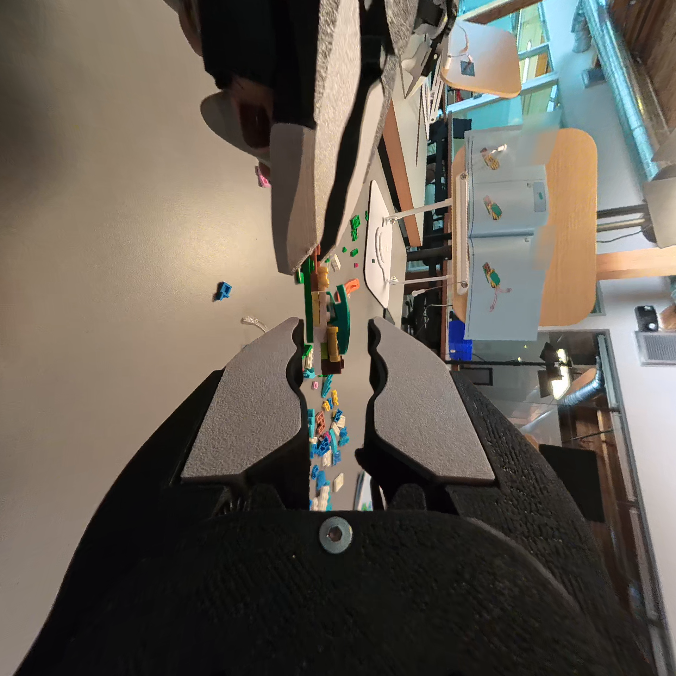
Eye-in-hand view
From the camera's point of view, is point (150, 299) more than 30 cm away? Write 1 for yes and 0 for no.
0
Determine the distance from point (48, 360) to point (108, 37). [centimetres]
approximately 16.8 cm
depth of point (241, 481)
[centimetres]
approximately 6.2 cm
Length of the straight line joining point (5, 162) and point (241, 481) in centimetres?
approximately 16.1 cm
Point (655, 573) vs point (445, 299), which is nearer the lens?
point (445, 299)
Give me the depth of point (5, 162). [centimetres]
approximately 11.5 cm
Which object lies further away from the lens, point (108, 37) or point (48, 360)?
point (108, 37)
